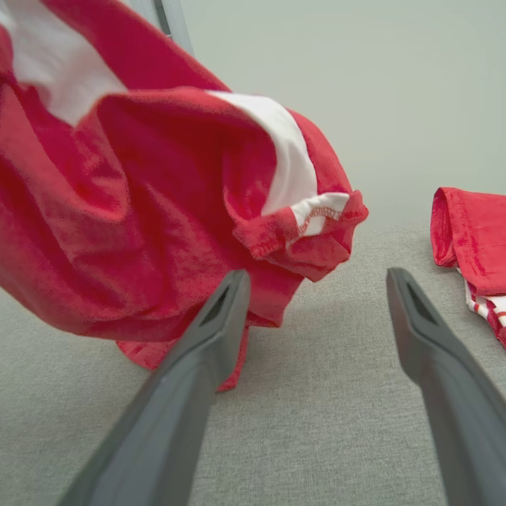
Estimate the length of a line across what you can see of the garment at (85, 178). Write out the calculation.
True size ≈ 14.6 cm
Edge pixels: (13, 295), (171, 42)
Size in pixels = √((171 − 13)² + (295 − 42)²) = 298 px
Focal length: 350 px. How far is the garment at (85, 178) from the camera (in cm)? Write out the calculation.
Depth = focal length × true size ÷ size in pixels = 350 × 14.6 ÷ 298 = 17.1 cm
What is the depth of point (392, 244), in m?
0.420
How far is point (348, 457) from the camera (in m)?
0.208
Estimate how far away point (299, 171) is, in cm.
18.6
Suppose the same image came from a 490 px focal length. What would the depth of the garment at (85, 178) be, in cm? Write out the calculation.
Depth = focal length × true size ÷ size in pixels = 490 × 14.6 ÷ 298 = 24.0 cm
